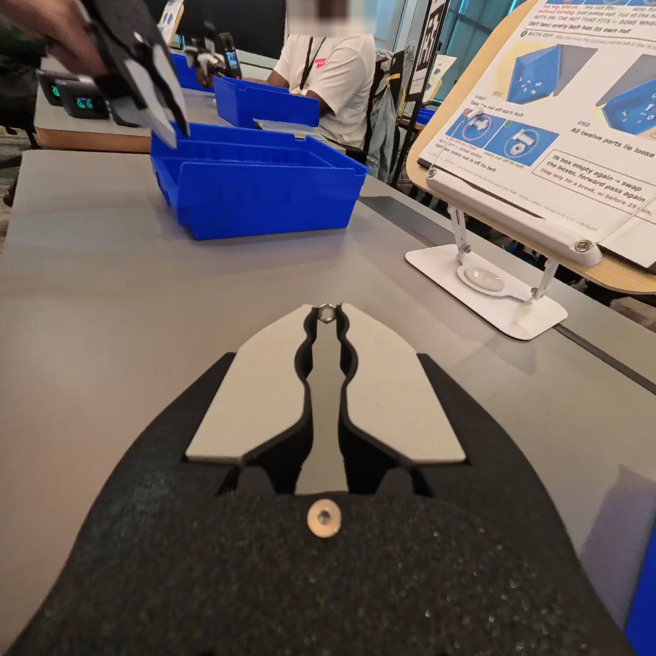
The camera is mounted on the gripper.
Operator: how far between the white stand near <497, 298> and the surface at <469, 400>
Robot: approx 16.0 inches
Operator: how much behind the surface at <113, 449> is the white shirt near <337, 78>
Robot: The white shirt near <337, 78> is farther by 34.8 inches.
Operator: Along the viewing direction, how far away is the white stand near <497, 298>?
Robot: I'd estimate 16.4 inches.
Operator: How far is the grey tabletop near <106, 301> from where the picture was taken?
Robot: Close to 10.9 inches.
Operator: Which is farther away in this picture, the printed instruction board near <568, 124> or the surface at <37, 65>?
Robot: That's the surface at <37, 65>.
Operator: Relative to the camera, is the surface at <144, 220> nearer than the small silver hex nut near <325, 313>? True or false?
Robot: False
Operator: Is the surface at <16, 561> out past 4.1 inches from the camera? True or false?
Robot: True
